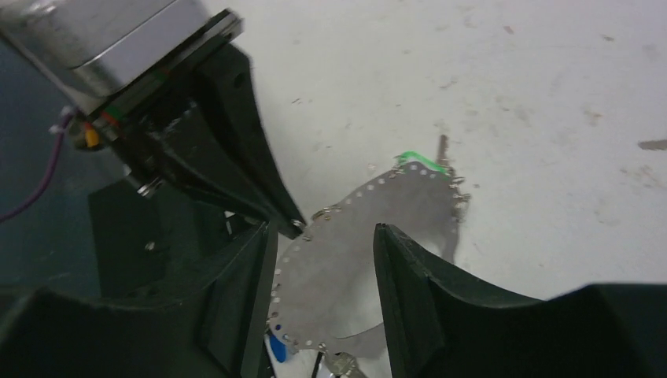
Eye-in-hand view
Compare the depth of the spot at 224,278 and the spot at 345,257; which is closer to the camera? Reply in plain English. Closer: the spot at 224,278
Give me the depth of the spot at 149,176. Reply in plain English. It's roughly 0.198 m from the lens.
Tell me how far into the scene the spot at 371,308 sits, measured from the camera. Reply in plain English. Estimated at 0.277 m.
Estimate depth: the spot at 394,344. Reply in plain English. The spot at 394,344 sits about 0.112 m away.
What's the camera's distance to the spot at 554,242? Reply in plain English. The camera is 0.276 m from the spot at 554,242.
Find the distance between the spot at 149,176 and the spot at 224,278. Reply in plain English. Looks like 0.142 m.
Give me the range from the camera to the spot at 210,290. Reply in plain English. I'd estimate 0.075 m.
How far apart are the spot at 345,257 and the spot at 554,242 in real space, point to point? Reply in plain English. Estimated: 0.176 m.
